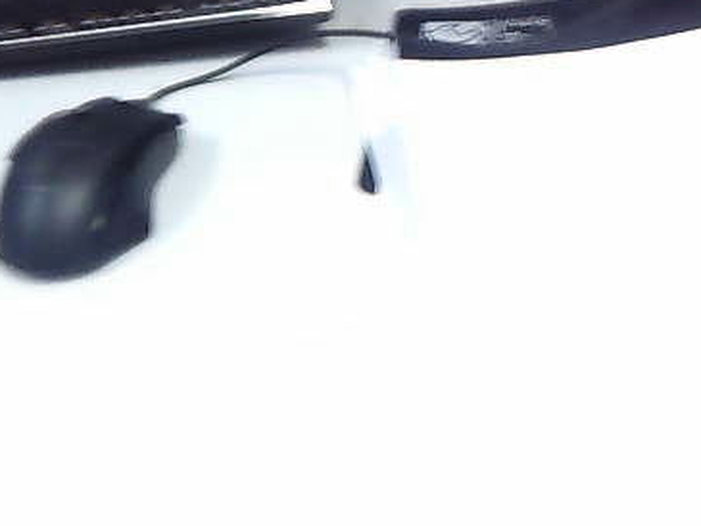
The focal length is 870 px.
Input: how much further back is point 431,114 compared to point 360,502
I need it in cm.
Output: 17.6
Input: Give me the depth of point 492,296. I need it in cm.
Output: 33.1
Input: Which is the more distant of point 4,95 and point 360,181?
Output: point 4,95
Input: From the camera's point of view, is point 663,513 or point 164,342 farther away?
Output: point 164,342
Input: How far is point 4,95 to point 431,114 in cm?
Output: 23.2
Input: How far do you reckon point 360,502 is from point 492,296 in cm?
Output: 10.3
